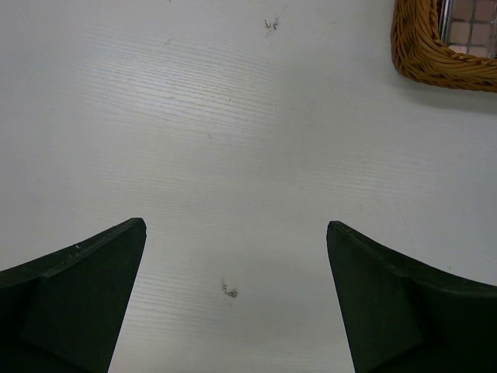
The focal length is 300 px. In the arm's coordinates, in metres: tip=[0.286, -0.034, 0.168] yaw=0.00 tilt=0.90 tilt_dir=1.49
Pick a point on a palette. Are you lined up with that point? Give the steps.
Palette: at (468, 22)
Going straight down, the gripper lands at: (224, 209)
Offset right in the picture ≈ 0.226 m
Offset up in the picture ≈ 0.179 m
Picture right, in the arm's axes = (cos(yaw), sin(yaw)) = (cos(0.00), sin(0.00)) = (1.000, 0.000)
Picture up, in the arm's axes = (-sin(yaw), cos(yaw)) = (0.000, 1.000)
Move = offset right × picture right + offset up × picture up = 0.226 × (1.000, 0.000) + 0.179 × (0.000, 1.000) = (0.226, 0.179) m
Target = tip + move = (0.286, -0.034) + (0.226, 0.179) = (0.512, 0.145) m
Distance to move = √(0.226² + 0.179²) = 0.288 m
Lined up (within 0.02 m)? 0.288 ≥ 0.02, so no
